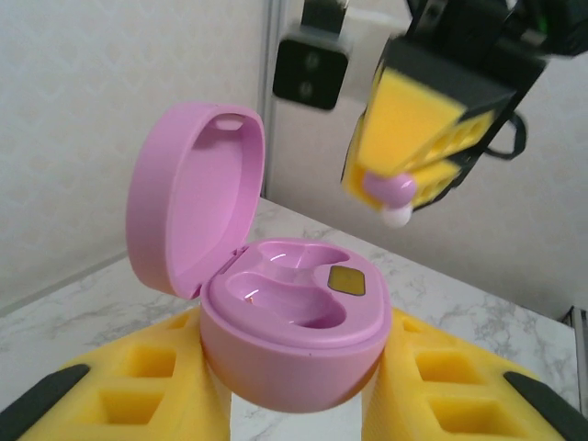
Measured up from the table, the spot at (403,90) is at 15.2 in.
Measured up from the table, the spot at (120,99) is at 10.5 in.
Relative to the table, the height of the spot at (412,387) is 14.0 in.
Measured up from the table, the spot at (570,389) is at 0.0 in.
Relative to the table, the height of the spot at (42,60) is 12.8 in.
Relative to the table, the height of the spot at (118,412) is 13.6 in.
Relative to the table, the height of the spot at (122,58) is 12.9 in.
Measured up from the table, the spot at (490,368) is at 14.0 in.
